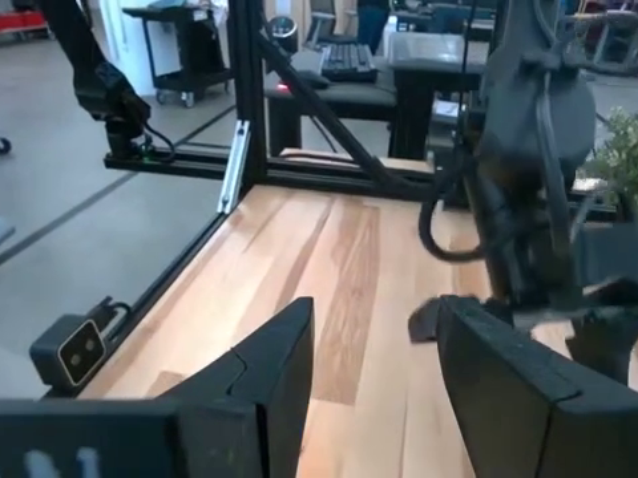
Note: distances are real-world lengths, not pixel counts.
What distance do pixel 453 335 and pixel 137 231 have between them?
230.1cm

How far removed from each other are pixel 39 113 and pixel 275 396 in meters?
4.50

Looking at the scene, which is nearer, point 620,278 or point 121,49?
point 620,278

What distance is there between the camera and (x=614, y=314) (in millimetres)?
267

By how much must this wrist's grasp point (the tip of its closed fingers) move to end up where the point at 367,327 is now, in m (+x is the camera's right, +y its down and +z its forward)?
(0.036, 0.072, 0.334)

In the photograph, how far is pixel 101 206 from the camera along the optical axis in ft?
7.89

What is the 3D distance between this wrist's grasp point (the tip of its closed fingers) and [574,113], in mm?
211

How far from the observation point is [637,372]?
1.287 feet

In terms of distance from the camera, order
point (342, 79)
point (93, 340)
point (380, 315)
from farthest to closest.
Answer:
point (342, 79) → point (380, 315) → point (93, 340)

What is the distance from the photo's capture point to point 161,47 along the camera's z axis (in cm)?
360.9

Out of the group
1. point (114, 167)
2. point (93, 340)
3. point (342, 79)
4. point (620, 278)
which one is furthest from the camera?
point (342, 79)

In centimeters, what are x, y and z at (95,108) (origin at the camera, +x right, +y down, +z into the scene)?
(-36.3, -21.2, 70.9)

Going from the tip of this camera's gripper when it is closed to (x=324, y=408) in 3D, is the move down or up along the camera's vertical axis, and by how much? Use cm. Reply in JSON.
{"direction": "down", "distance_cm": 12.3}

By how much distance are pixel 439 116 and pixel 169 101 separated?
3372mm

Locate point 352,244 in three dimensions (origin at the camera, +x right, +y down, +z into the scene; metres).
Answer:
(0.046, 0.008, 0.579)

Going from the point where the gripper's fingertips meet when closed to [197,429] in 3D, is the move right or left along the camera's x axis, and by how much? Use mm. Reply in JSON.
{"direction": "left", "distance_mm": 26}

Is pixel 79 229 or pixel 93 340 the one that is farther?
pixel 79 229

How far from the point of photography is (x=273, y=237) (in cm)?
59.2

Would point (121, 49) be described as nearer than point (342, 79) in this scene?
No

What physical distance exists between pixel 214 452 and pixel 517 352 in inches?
2.08

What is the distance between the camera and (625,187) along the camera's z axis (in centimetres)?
47.6

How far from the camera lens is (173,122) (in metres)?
3.46

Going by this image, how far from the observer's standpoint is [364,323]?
1.471 feet

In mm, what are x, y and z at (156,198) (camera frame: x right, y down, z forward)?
(-939, -234, 2522)

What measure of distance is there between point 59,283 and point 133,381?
1.72 metres

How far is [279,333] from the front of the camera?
82mm

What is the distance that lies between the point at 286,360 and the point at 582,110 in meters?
0.25
